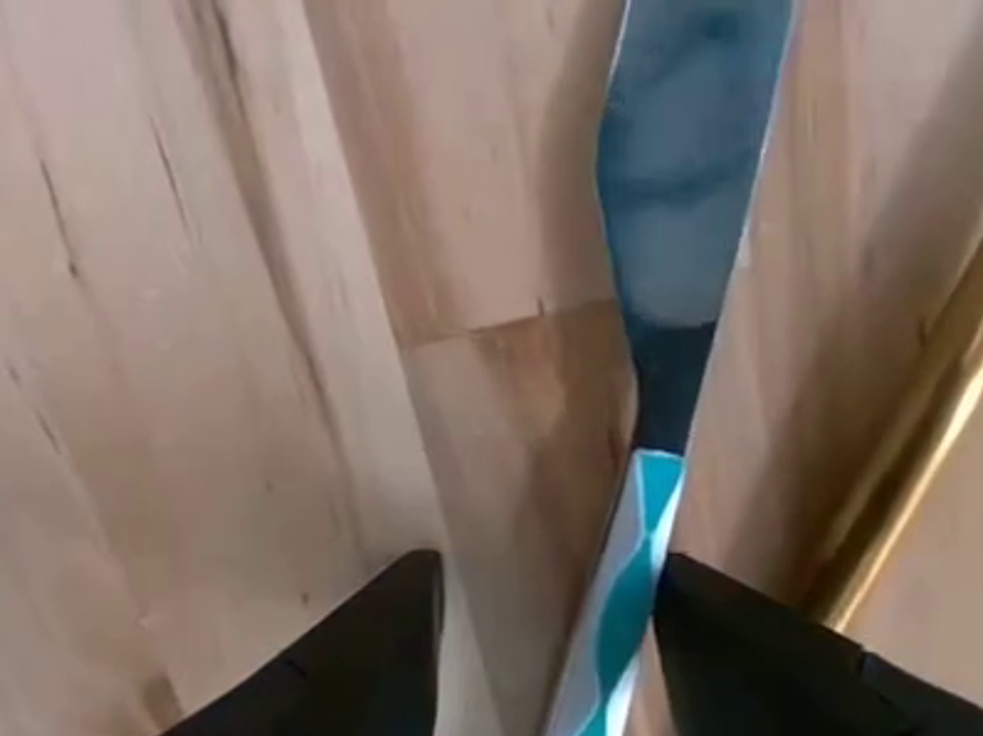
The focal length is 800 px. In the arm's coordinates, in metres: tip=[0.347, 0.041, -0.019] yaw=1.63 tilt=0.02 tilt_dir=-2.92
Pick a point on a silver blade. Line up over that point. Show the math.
Silver blade: at (685, 149)
Where the gripper would land: (556, 578)
Error right in the picture ≈ 0.010 m
Error up in the picture ≈ 0.055 m
Picture right, in the arm's axes = (cos(yaw), sin(yaw)) = (cos(1.63), sin(1.63)) = (-0.059, 0.998)
Picture up, in the arm's axes = (-sin(yaw), cos(yaw)) = (-0.998, -0.059)
Move = error right × picture right + error up × picture up = 0.010 × (-0.059, 0.998) + 0.055 × (-0.998, -0.059) = (-0.055, 0.007) m
Target = tip + move = (0.347, 0.041) + (-0.055, 0.007) = (0.292, 0.048) m
Distance to move = √((-0.055)² + 0.007²) = 0.055 m
Lined up already (within 0.02 m)? 0.055 ≥ 0.02, so no
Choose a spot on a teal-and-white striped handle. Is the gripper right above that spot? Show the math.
Teal-and-white striped handle: at (608, 648)
Where the gripper would land: (556, 578)
Error right in the picture ≈ 0.006 m
Error up in the picture ≈ -0.003 m
Picture right, in the arm's axes = (cos(yaw), sin(yaw)) = (cos(1.63), sin(1.63)) = (-0.059, 0.998)
Picture up, in the arm's axes = (-sin(yaw), cos(yaw)) = (-0.998, -0.059)
Move = error right × picture right + error up × picture up = 0.006 × (-0.059, 0.998) + (-0.003) × (-0.998, -0.059) = (0.003, 0.006) m
Target = tip + move = (0.347, 0.041) + (0.003, 0.006) = (0.350, 0.047) m
Distance to move = √(0.003² + 0.006²) = 0.007 m
Lined up (within 0.02 m)? 0.007 < 0.02, so yes
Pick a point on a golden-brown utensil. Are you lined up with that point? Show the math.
Golden-brown utensil: at (981, 322)
Where the gripper would land: (556, 578)
Error right in the picture ≈ 0.047 m
Error up in the picture ≈ 0.037 m
Picture right, in the arm's axes = (cos(yaw), sin(yaw)) = (cos(1.63), sin(1.63)) = (-0.059, 0.998)
Picture up, in the arm's axes = (-sin(yaw), cos(yaw)) = (-0.998, -0.059)
Move = error right × picture right + error up × picture up = 0.047 × (-0.059, 0.998) + 0.037 × (-0.998, -0.059) = (-0.040, 0.045) m
Target = tip + move = (0.347, 0.041) + (-0.040, 0.045) = (0.307, 0.086) m
Distance to move = √((-0.040)² + 0.045²) = 0.060 m
Lined up (within 0.02 m)? 0.060 ≥ 0.02, so no
